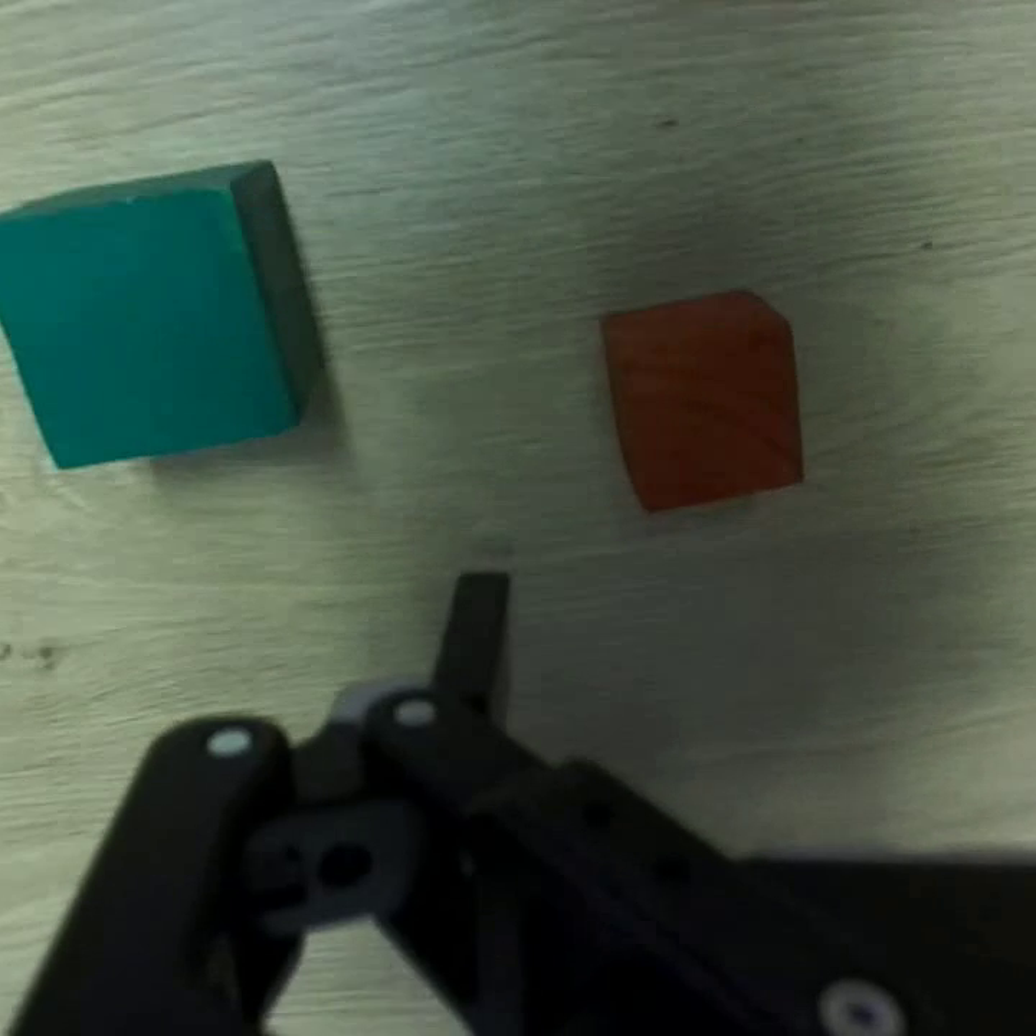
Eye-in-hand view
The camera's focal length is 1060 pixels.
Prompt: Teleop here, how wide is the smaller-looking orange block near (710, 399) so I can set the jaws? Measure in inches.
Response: 1.8 inches.

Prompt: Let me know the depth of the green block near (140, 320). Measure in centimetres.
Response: 20.4 centimetres.

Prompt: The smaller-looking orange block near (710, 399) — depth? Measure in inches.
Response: 9.9 inches.

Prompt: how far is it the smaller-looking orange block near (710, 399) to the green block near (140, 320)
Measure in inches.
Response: 5.0 inches.

